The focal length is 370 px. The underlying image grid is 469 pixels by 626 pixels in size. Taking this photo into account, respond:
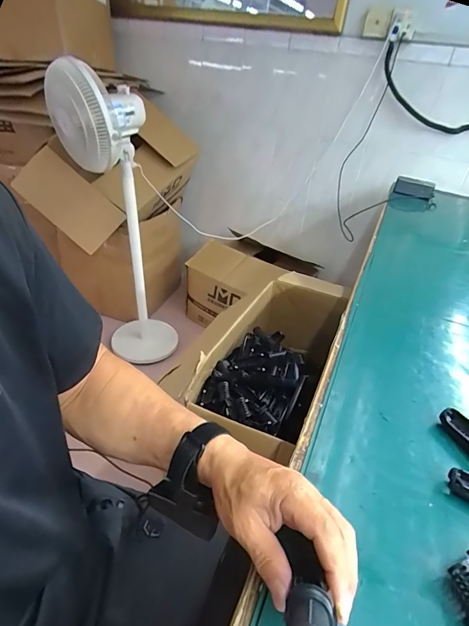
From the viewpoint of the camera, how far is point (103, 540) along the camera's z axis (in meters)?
0.44

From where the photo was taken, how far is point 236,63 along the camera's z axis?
1.96m

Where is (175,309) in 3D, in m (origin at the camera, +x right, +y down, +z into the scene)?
(-0.305, -0.018, 1.903)

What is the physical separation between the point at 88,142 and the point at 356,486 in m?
1.11

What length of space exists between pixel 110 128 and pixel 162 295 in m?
1.02

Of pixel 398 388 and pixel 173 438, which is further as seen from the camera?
pixel 398 388

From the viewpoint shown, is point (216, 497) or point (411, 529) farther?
point (411, 529)

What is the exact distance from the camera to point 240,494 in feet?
0.98

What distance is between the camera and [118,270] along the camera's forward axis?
1.64 metres

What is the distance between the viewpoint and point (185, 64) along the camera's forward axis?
2083 millimetres

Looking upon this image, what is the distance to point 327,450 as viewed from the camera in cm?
41.1

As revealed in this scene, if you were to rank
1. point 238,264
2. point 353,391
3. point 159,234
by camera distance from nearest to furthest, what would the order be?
point 353,391 → point 238,264 → point 159,234

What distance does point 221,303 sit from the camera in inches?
64.97

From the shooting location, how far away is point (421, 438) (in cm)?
44.1

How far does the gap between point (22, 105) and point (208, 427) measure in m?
1.44

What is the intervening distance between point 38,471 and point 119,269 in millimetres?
1404

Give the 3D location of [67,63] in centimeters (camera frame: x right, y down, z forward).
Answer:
(-43.7, -65.2, 96.0)

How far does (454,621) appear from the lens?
0.29 metres

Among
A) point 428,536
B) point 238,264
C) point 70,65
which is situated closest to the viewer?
point 428,536

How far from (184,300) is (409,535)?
5.346ft

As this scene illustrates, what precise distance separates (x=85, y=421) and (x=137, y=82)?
5.607ft

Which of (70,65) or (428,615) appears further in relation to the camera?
(70,65)

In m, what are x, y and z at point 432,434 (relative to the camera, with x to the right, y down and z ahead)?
(0.246, 0.151, 0.455)
